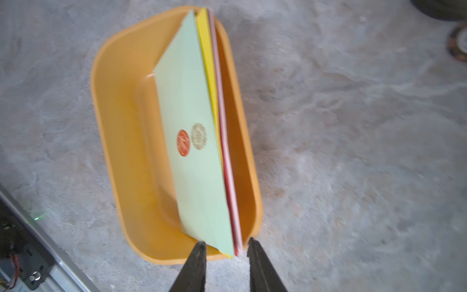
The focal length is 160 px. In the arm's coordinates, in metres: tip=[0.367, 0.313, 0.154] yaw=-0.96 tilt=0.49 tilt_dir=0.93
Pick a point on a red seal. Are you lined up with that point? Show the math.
Red seal: at (182, 137)
Spot straight below the gripper: (237, 215)
Gap right in the picture ≈ -0.069 m
Gap up in the picture ≈ 0.069 m
Picture right, in the arm's axes = (cos(yaw), sin(yaw)) = (cos(-0.96), sin(-0.96)) = (0.574, -0.819)
Picture up, in the arm's axes = (-sin(yaw), cos(yaw)) = (0.819, 0.574)
Move = gap right × picture right + gap up × picture up = -0.069 × (0.574, -0.819) + 0.069 × (0.819, 0.574) = (0.017, 0.096) m
New position = tip + move = (0.367, 0.313) + (0.017, 0.096) = (0.384, 0.409) m
Length of the move = √(0.017² + 0.096²) = 0.097 m
Lined up (within 0.02 m)? 0.097 ≥ 0.02, so no
